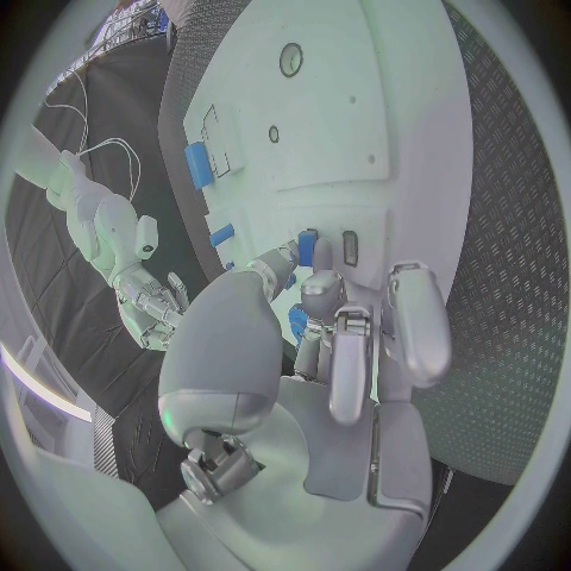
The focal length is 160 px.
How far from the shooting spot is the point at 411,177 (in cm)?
7.1

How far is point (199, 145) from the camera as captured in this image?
0.627 feet

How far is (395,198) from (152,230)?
1.028ft

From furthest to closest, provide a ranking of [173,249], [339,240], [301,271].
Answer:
[173,249]
[301,271]
[339,240]

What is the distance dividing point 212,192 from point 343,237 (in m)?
0.25

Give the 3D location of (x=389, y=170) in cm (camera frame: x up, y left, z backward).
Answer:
(5.5, -6.0, -7.5)

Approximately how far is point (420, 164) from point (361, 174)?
38mm

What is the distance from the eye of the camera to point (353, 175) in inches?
3.53

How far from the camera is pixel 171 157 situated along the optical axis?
36.6 cm

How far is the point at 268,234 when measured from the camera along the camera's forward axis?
0.625 ft

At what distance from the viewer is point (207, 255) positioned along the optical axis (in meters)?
0.48

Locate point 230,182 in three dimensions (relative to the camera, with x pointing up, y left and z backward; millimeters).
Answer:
(118, 83, -201)

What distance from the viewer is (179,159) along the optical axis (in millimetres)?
328

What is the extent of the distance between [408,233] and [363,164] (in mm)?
47

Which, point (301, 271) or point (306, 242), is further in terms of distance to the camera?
point (301, 271)

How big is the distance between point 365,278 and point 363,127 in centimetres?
8.7

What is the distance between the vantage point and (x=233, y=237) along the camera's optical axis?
240 millimetres

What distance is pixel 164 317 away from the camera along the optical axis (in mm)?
177

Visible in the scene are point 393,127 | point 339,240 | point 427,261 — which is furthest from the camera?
point 339,240

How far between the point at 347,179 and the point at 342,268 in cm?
5.9

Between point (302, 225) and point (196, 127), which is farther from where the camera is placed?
point (196, 127)

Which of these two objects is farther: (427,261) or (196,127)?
(196,127)

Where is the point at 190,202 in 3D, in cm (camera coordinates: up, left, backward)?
(19.1, 27.7, -38.3)
